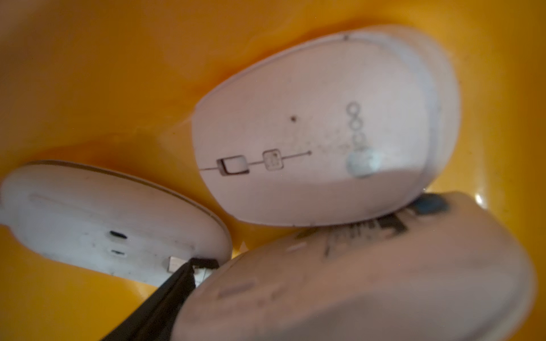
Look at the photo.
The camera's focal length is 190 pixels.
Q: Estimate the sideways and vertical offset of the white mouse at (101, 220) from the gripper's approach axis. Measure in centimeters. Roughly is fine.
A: 8 centimeters to the left and 3 centimeters up
